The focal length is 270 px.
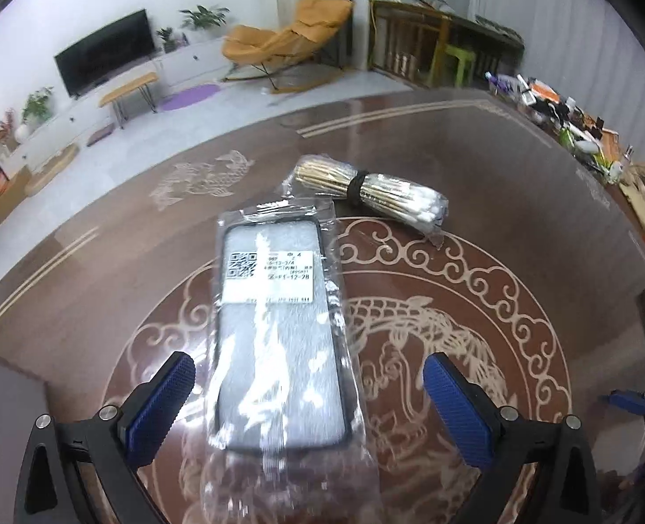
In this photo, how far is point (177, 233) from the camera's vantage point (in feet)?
0.75

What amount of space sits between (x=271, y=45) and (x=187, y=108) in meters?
0.76

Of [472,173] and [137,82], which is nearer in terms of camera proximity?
[472,173]

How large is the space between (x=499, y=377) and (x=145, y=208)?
365 mm

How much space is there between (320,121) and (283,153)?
0.09 meters

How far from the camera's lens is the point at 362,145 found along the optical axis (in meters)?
0.30

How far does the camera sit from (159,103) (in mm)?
1647

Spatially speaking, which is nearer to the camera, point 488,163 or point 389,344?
point 389,344

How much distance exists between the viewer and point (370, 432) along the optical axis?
139 millimetres

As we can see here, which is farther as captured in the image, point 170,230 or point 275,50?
point 275,50

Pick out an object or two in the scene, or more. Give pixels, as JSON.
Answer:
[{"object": "clear plastic bag", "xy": [279, 338]}]

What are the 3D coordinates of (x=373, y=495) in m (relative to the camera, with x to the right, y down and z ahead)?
(0.031, 0.132, 0.112)

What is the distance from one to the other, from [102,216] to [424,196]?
0.35 meters

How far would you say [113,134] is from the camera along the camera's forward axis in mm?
1464

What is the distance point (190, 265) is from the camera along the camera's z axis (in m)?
0.21

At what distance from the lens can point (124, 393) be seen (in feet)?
0.47

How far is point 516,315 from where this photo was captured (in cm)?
18.0

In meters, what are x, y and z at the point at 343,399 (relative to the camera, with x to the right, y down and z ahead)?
(0.013, 0.078, 0.143)
